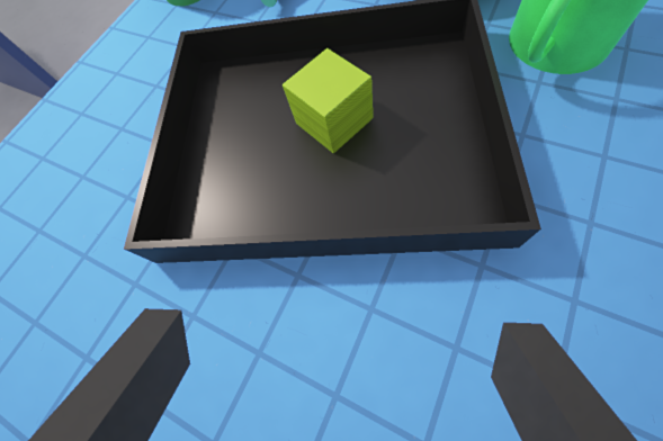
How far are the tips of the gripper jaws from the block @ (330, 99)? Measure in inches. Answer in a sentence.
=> The straight-line distance between the gripper tips and the block @ (330, 99) is 7.5 in.
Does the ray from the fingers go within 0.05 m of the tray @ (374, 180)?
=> Yes.
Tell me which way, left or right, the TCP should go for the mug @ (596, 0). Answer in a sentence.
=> For alignment with the mug @ (596, 0), the direction of travel is right.
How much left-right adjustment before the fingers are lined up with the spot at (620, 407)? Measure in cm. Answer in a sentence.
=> The lateral move that lines the hand up with the spot at (620, 407) is 15.4 cm to the right.
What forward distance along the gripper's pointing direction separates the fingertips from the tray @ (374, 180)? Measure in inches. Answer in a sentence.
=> Moving straight along its axis, the tool tip reaches the level of the tray @ (374, 180) after 7.3 in.
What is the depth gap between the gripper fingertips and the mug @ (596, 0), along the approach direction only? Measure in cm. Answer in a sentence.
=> The mug @ (596, 0) lies ahead of the gripper tips, along the gripper axis, by 19.8 cm.
